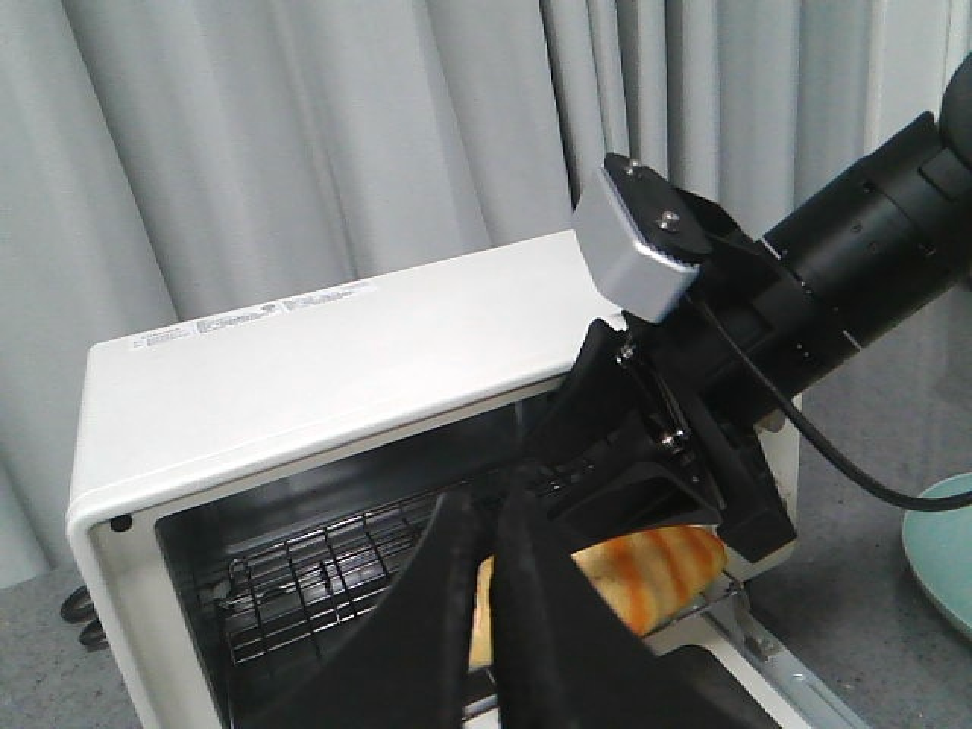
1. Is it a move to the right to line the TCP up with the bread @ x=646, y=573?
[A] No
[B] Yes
B
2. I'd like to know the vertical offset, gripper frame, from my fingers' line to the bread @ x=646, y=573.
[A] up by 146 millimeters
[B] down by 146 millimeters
B
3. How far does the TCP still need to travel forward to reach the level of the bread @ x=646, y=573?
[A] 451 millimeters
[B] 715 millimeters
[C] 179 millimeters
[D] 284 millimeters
C
